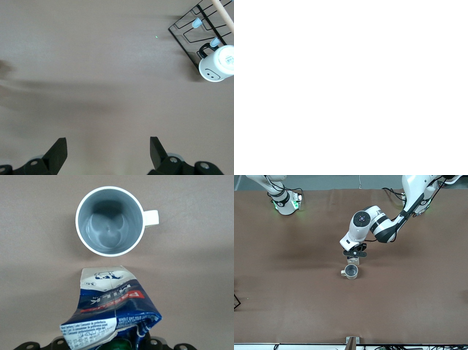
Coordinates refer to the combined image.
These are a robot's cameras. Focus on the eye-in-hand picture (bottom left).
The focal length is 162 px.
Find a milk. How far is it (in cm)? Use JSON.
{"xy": [112, 302], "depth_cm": 12.8}
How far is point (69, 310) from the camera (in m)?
0.300
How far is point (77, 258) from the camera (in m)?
0.283
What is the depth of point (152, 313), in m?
0.108
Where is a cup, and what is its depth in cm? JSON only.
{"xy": [110, 221], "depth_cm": 26.9}
